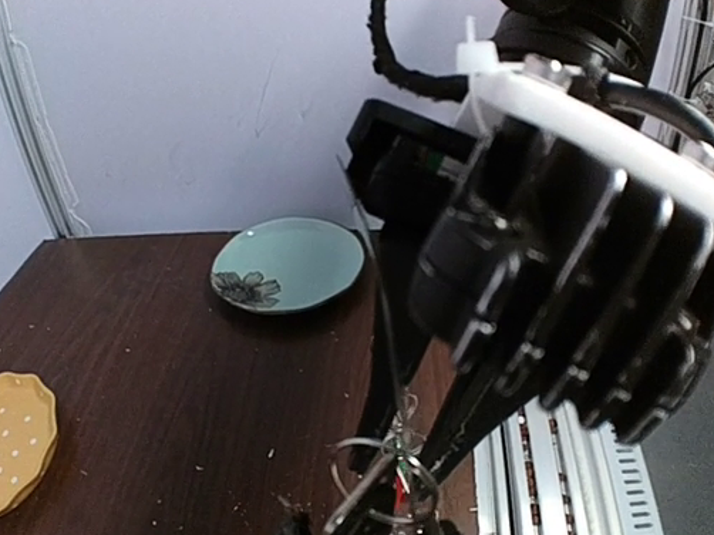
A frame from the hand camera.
How far does the spot at pixel (103, 269) lie from the point of view of this shot? Use centimeters.
64.9
Could you estimate how far the spot at pixel (46, 505) is from the camera? Use centimeters.
34.9
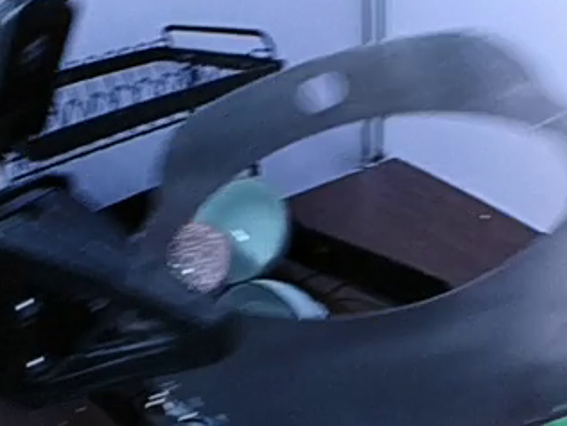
How far does the spot at pixel (29, 96) lie from the point of view of this shot? Use centimeters.
17.9
Could you estimate how far the spot at pixel (243, 184) is from the camera? Use centimeters.
63.1
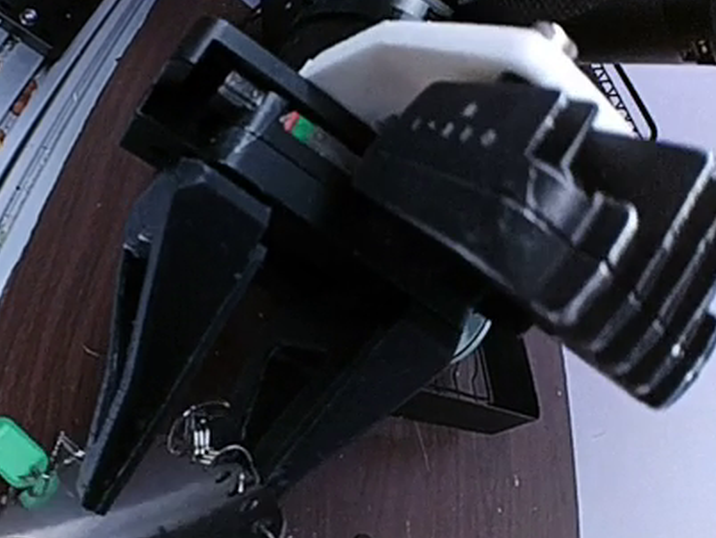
How far does the spot at pixel (29, 396) lie from the point of view of this shot? Use centimeters.
26.5
Could you estimate how far the spot at pixel (136, 300) is from the camera? Use centimeters.
14.1
